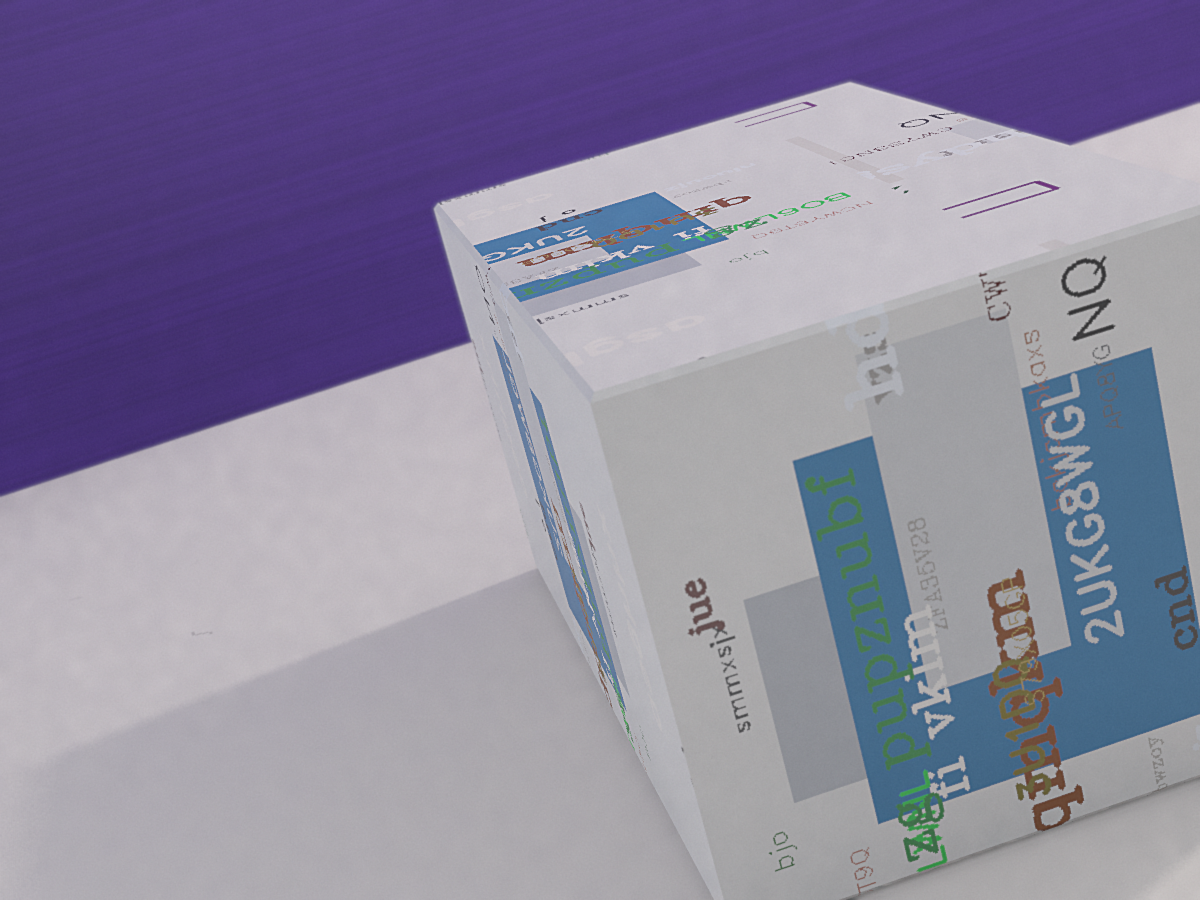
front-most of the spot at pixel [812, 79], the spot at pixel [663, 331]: the spot at pixel [663, 331]
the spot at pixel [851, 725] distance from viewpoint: 0.21 m
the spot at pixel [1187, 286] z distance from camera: 0.20 m
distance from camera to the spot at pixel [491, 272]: 0.26 m
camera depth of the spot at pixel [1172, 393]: 0.21 m
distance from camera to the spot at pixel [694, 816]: 0.22 m
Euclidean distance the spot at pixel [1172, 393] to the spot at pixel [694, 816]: 0.07 m
